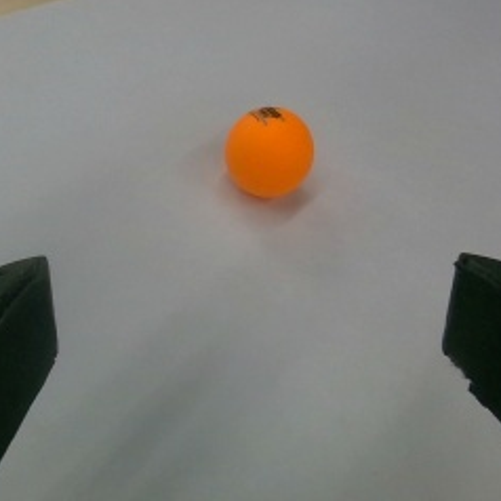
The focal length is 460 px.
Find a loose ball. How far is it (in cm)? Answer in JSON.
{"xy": [270, 152], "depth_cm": 19.2}
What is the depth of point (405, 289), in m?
0.197
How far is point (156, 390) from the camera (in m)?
0.161
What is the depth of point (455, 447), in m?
0.159
